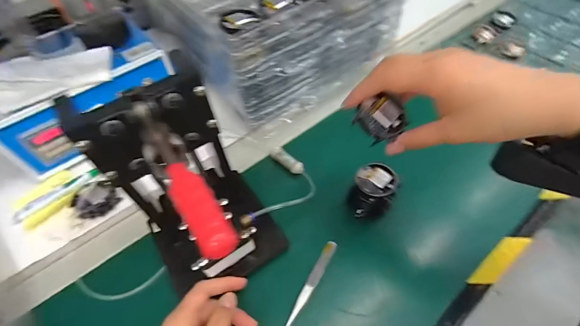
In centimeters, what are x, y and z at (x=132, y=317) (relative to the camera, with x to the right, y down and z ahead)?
(-17.7, 17.4, 34.4)

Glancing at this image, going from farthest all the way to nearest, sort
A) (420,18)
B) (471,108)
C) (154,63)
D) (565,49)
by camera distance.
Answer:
(420,18) > (565,49) > (154,63) > (471,108)

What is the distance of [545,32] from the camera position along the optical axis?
2.019 feet

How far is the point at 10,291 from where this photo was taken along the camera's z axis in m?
0.332

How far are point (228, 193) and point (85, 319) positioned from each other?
20.4 cm

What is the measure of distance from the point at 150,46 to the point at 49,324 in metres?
0.357

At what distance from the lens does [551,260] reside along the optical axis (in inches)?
38.92

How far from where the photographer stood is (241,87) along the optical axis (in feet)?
1.268

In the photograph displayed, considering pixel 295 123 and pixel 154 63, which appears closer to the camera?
pixel 154 63

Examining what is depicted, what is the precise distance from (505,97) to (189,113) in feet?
0.712

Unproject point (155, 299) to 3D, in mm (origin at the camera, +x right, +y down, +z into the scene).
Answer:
(-159, 160, 361)

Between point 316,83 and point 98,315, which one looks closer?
point 98,315

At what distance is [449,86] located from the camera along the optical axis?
0.712 ft

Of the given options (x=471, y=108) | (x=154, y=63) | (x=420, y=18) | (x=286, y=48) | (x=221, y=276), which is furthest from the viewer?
(x=420, y=18)

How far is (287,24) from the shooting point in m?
0.366

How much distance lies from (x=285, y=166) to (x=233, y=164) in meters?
0.073

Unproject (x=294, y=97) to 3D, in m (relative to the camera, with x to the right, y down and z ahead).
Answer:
(0.006, -0.098, 0.456)

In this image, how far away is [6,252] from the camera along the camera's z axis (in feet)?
1.222

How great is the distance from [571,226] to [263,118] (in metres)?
1.224

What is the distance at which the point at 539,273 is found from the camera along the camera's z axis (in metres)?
0.996

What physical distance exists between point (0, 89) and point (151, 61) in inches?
6.68

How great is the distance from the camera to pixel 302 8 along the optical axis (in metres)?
0.369

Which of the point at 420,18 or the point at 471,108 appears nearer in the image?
the point at 471,108
